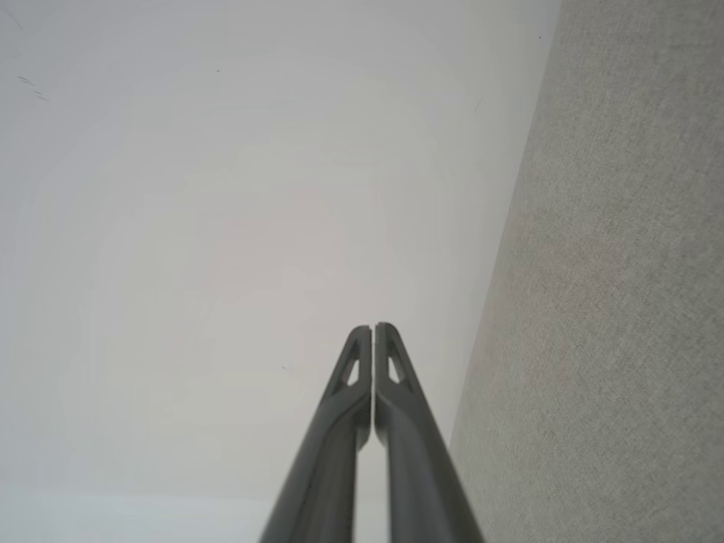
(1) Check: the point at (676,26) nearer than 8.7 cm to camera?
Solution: No.
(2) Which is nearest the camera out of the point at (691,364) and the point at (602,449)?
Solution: point at (691,364)
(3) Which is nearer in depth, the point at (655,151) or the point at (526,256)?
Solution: point at (655,151)
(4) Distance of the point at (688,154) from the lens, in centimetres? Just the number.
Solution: 16.0
